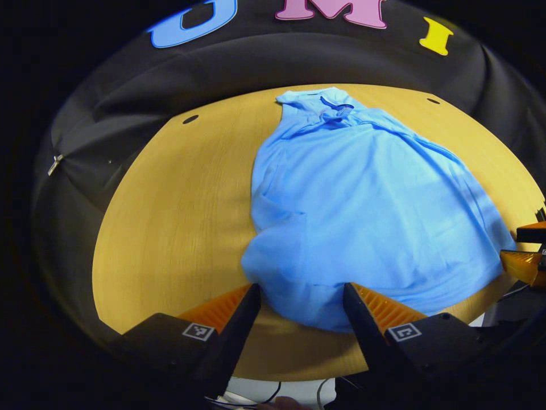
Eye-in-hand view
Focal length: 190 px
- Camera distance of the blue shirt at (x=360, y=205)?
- Approximately 6.6 in.
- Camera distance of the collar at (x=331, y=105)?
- Approximately 11.5 in.
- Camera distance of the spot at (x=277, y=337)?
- Approximately 4.3 in.
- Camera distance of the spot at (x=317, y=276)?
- Approximately 5.3 in.
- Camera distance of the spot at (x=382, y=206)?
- Approximately 6.3 in.
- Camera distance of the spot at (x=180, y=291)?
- Approximately 5.9 in.
